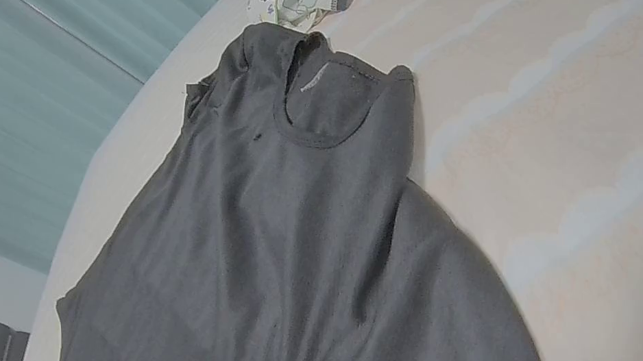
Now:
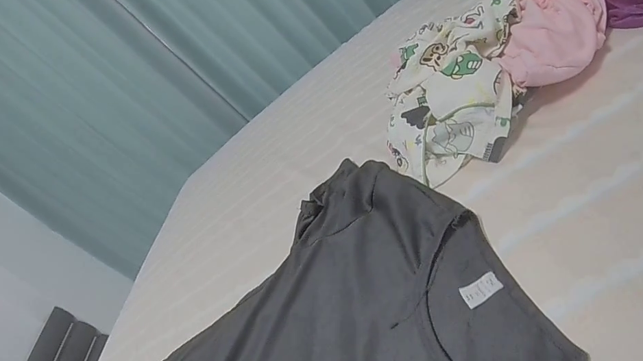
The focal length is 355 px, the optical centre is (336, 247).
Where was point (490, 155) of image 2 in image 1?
[338, 5]
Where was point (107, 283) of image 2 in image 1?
[33, 284]
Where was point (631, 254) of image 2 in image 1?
[464, 19]
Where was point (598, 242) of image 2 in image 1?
[432, 24]
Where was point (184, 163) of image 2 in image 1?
[91, 143]
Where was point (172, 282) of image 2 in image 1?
[80, 241]
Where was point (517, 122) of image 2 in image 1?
out of view
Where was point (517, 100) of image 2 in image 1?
out of view
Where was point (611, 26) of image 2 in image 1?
out of view
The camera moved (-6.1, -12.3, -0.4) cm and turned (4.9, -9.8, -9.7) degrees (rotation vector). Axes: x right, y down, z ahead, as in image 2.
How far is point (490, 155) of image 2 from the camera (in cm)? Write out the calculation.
Same point in image 1: (338, 5)
Lens distortion: too large to triangulate
Estimated depth ~ 34.7 cm
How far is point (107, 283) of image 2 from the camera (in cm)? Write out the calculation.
Same point in image 1: (33, 284)
Lens distortion: too large to triangulate
Estimated depth ~ 238.3 cm
